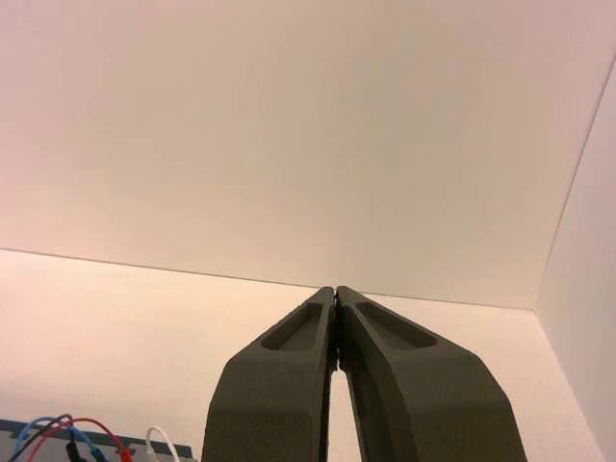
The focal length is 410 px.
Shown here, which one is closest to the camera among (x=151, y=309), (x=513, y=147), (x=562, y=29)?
(x=562, y=29)

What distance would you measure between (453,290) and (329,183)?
0.274m

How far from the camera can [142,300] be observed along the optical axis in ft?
2.175

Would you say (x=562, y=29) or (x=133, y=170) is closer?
(x=562, y=29)

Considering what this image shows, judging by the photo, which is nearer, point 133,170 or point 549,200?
point 549,200

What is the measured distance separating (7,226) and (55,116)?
0.261m

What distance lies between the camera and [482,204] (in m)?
0.611

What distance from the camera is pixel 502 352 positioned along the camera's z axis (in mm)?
590

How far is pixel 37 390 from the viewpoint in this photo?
50.5cm

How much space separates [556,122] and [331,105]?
0.307 meters

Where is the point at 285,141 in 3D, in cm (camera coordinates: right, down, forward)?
(-3.3, -13.4, 60.9)

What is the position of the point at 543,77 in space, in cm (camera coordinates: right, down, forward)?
(30.8, -20.1, 53.1)

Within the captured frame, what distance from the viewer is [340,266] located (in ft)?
2.253

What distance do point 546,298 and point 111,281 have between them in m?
0.717

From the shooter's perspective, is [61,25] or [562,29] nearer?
[562,29]

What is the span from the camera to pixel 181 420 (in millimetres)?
472

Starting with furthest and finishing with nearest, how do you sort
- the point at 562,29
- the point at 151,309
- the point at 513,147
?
the point at 151,309 > the point at 513,147 > the point at 562,29

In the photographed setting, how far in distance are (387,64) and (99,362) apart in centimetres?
55.6

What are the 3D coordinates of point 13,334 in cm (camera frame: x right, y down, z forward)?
(-42.6, 15.0, 58.9)

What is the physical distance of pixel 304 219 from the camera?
65.9 cm

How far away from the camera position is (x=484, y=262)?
649 mm

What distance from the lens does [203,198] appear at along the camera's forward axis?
26.41 inches

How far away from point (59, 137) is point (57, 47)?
13.8cm
